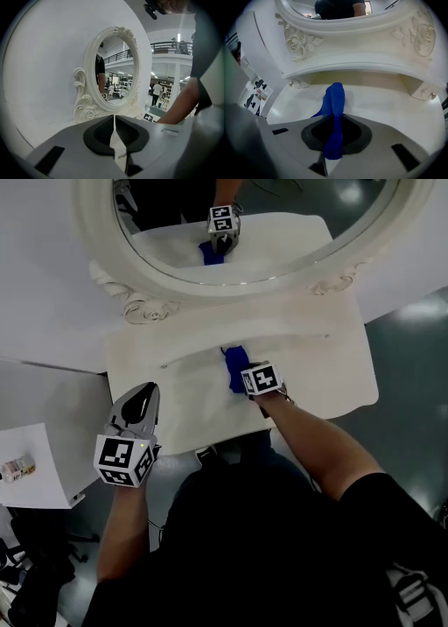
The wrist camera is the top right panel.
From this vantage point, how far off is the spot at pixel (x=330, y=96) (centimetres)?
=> Depth: 12.1 centimetres.
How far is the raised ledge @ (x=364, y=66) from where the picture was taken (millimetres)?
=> Somewhere near 79 millimetres.
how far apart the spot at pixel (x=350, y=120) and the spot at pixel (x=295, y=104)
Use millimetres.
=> About 227 millimetres.
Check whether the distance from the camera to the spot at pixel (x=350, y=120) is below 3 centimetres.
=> Nope.
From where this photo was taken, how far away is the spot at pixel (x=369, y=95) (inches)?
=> Roughly 5.3 inches from the viewpoint.
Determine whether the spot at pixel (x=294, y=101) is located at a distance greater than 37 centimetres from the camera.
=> Nope.
